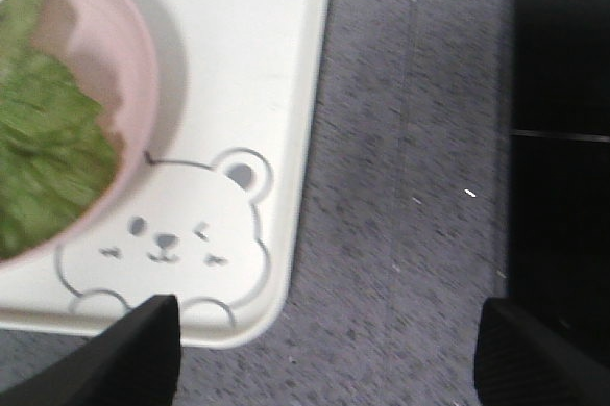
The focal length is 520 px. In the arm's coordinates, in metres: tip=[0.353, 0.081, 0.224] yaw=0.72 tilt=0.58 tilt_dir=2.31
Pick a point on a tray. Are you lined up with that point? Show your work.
Tray: pixel (200, 231)
Spot straight below the gripper: (330, 324)
Gap right in the image ≈ -0.073 m
Gap up in the image ≈ 0.049 m
Image right, in the arm's axes = (cos(yaw), sin(yaw)) = (cos(0.72), sin(0.72)) = (0.752, 0.659)
Image up, in the arm's axes = (-sin(yaw), cos(yaw)) = (-0.659, 0.752)
Move = gap right · image right + gap up · image up = -0.073 · (0.752, 0.659) + 0.049 · (-0.659, 0.752) = (-0.087, -0.011) m
Target = tip + move = (0.353, 0.081) + (-0.087, -0.011) = (0.266, 0.070) m
Distance to move = √((-0.087)² + (-0.011)²) = 0.088 m
Lined up (within 0.02 m)? 0.088 ≥ 0.02, so no
